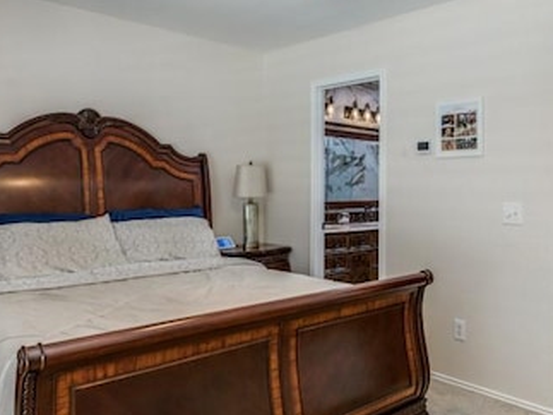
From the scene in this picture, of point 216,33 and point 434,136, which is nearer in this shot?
point 434,136

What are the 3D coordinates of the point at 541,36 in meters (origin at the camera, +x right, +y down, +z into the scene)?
(1.56, -1.00, 2.99)

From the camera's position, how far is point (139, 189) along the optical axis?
396 centimetres

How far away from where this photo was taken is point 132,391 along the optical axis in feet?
5.69

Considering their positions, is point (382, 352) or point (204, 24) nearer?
point (382, 352)

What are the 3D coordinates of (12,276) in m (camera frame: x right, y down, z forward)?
(-1.41, 0.36, 2.93)

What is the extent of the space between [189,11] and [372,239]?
3.15 metres

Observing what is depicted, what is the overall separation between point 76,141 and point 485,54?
9.12ft

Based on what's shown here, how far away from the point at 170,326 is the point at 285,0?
8.18ft

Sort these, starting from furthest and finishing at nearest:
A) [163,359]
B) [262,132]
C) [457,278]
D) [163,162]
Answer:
[262,132]
[163,162]
[457,278]
[163,359]

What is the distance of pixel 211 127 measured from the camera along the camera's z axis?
15.0ft

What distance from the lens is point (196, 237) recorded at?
3713 millimetres

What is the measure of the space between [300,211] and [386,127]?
44.6 inches

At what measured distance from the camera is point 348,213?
5619 mm

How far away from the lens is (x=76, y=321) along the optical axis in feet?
7.16

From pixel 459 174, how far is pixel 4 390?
2806 mm

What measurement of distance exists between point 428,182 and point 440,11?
117 cm

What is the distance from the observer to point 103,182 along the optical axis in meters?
3.77

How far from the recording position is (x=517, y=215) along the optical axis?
314 cm

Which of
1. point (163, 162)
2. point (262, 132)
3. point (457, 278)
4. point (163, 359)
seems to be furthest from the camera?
point (262, 132)

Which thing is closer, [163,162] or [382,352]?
[382,352]

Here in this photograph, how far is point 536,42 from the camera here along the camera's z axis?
119 inches

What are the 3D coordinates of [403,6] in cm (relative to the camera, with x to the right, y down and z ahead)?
(87, -138, 353)
